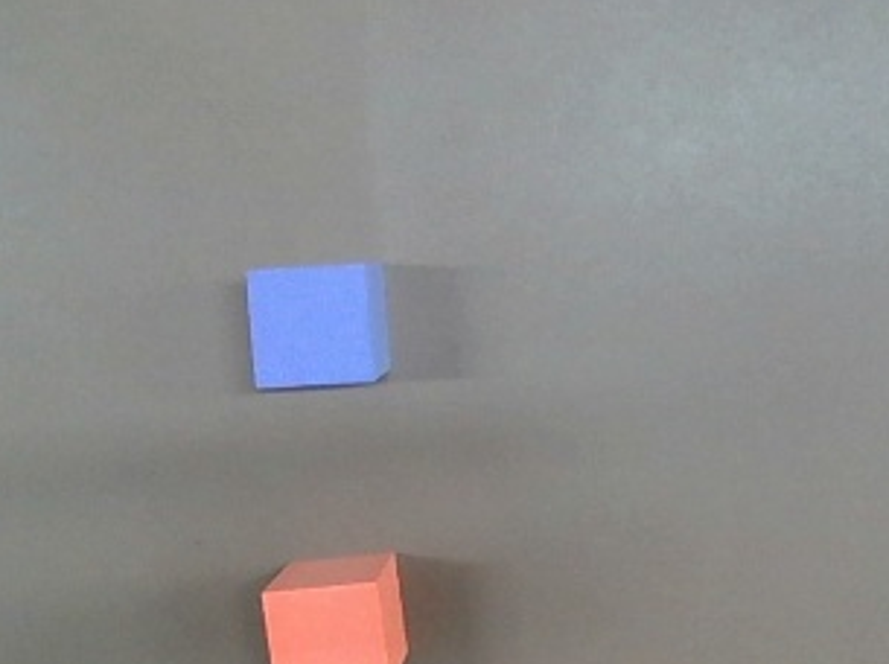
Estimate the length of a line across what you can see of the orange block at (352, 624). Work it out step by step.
Real size ~ 7.1 cm
Edges: (269, 634), (403, 619)
Size in the image = sqrt((403 - 269)**2 + (634 - 619)**2) = 135 px
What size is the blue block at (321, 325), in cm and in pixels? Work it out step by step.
Real size ~ 6.7 cm
Edges: (252, 330), (386, 322)
Size in the image = sqrt((386 - 252)**2 + (330 - 322)**2) = 134 px
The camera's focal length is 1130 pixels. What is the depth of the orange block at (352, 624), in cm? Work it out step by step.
Distance from the camera = focal length * real size / size in the image = 1130 * 7.1 / 135 = 59.4 cm
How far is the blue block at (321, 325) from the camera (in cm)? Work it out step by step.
Distance from the camera = focal length * real size / size in the image = 1130 * 6.7 / 134 = 56.5 cm
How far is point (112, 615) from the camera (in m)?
0.662
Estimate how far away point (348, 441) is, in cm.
64.3
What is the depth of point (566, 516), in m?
0.647
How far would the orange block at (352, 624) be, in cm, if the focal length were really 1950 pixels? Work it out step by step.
Distance from the camera = focal length * real size / size in the image = 1950 * 7.1 / 135 = 102.6 cm
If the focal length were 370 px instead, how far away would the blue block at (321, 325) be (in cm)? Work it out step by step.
Distance from the camera = focal length * real size / size in the image = 370 * 6.7 / 134 = 18.5 cm
